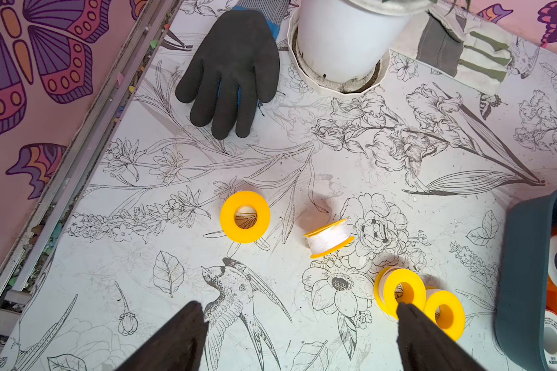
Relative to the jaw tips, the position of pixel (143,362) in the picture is lower.
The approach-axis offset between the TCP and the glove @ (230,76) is 0.272 meters.
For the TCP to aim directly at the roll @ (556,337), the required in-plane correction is 0.341 meters to the right and 0.220 meters down.
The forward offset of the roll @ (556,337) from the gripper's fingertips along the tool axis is 0.125 meters.
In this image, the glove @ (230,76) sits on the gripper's left.
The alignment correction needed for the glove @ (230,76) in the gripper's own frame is 0.096 meters to the left and 0.072 meters up.
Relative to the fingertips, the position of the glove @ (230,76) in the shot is higher.
